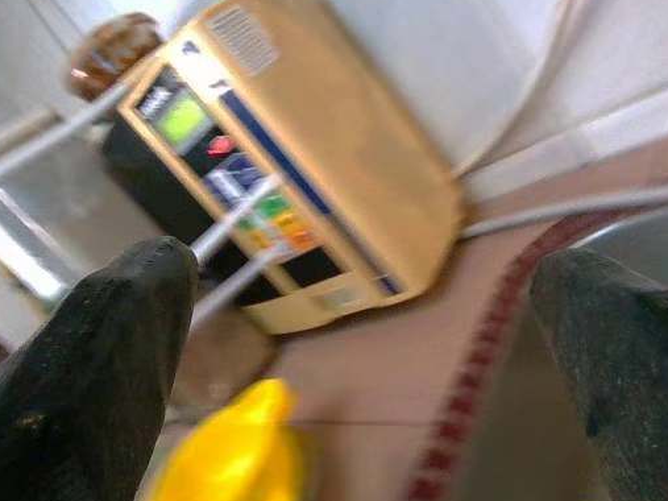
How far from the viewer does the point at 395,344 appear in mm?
425

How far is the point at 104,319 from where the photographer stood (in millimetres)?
68

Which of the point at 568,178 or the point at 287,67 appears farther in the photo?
the point at 568,178

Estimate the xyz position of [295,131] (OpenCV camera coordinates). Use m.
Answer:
(-0.028, -0.085, 0.372)

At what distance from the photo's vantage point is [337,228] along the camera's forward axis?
40.3 centimetres

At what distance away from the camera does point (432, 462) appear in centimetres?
30.6

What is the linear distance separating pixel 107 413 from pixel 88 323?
11 millimetres

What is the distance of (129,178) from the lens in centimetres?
50.8

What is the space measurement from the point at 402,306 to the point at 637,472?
394 millimetres

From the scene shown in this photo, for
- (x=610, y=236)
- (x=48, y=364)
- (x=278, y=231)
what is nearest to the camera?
(x=48, y=364)

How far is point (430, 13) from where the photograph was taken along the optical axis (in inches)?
16.74

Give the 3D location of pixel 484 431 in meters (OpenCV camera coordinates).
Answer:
(0.090, 0.109, 0.323)

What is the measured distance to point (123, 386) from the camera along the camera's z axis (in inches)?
2.72

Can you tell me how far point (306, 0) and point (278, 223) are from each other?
0.191m

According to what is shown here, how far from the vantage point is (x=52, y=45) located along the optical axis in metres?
0.696

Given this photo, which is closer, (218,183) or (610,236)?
(610,236)

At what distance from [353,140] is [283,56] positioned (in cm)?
8.2

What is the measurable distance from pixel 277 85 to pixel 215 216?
5.68 inches

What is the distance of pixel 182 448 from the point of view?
388 millimetres

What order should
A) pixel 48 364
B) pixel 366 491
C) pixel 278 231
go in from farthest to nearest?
pixel 278 231 → pixel 366 491 → pixel 48 364

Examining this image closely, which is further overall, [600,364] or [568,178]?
[568,178]

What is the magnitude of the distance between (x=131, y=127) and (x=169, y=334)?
41.0cm

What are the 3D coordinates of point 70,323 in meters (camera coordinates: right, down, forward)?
(-0.034, 0.009, 0.067)
